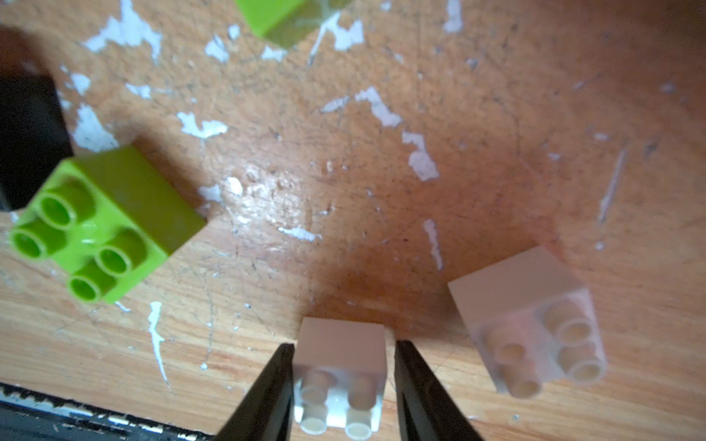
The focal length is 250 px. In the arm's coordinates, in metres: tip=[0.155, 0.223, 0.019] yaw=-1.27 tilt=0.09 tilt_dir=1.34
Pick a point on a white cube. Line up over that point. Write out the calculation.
White cube: pixel (340, 359)
Spot straight below the gripper: (347, 356)
Gap right in the image ≈ -0.001 m
Gap up in the image ≈ 0.010 m
Image right, in the arm's axes = (cos(yaw), sin(yaw)) = (cos(-1.27), sin(-1.27)) = (0.296, -0.955)
Image up, in the arm's axes = (-sin(yaw), cos(yaw)) = (0.955, 0.296)
Move = gap right · image right + gap up · image up = -0.001 · (0.296, -0.955) + 0.010 · (0.955, 0.296) = (0.009, 0.004) m
Target = tip + move = (0.155, 0.223) + (0.009, 0.004) = (0.164, 0.227) m
Distance to move = √(0.009² + 0.004²) = 0.010 m
Already lined up (within 0.02 m)? 0.010 < 0.02, so yes
